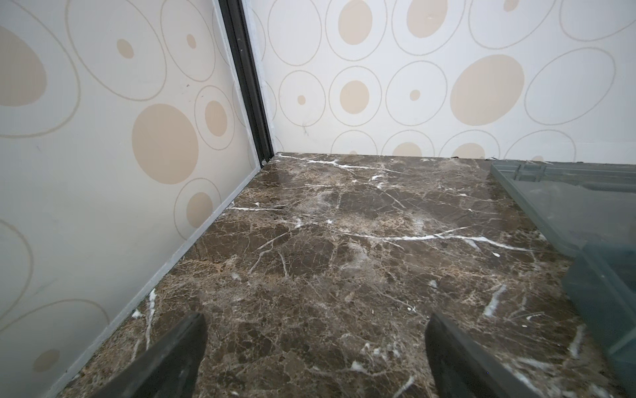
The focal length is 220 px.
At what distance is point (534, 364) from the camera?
0.163 m

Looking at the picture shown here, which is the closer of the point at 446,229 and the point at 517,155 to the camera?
the point at 446,229

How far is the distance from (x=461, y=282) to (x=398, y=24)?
37.4cm

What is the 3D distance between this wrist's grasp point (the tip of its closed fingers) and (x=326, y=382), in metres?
0.107

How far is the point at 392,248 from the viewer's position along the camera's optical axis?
261mm

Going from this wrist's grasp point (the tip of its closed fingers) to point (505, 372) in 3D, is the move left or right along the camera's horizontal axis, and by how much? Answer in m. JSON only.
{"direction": "right", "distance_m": 0.055}

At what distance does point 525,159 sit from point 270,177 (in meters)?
0.479

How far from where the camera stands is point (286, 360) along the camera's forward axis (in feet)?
0.595

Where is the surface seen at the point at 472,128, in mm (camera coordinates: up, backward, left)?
(120, -417, -292)

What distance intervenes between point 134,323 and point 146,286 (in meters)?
0.102

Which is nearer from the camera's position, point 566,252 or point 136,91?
point 566,252

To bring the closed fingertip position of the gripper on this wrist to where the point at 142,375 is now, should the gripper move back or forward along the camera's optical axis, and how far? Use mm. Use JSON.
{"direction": "back", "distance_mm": 31}

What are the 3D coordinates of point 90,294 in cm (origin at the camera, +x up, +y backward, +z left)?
(-10.0, -24.7, 25.0)

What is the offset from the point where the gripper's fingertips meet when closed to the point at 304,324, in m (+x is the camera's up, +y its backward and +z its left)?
(-0.056, -0.108, 0.010)

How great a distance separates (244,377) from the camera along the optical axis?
0.573 ft

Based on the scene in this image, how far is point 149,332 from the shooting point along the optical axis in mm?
210

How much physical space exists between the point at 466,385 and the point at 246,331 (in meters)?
0.180

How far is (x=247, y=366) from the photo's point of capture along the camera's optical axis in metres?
0.180

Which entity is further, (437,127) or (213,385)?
(437,127)

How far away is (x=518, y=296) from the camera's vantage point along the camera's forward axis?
20.3 cm

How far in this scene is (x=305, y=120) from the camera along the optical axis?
19.55 inches

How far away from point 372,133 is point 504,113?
0.743ft

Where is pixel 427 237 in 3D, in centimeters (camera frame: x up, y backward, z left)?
(-4.5, -26.8, -13.3)

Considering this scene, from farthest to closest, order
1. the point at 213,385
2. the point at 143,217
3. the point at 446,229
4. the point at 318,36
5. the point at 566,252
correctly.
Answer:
the point at 318,36 → the point at 143,217 → the point at 446,229 → the point at 566,252 → the point at 213,385

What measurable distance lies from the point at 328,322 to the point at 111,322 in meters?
0.270

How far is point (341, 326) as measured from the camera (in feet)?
0.648

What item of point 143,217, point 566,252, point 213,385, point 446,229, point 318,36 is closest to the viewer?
point 213,385
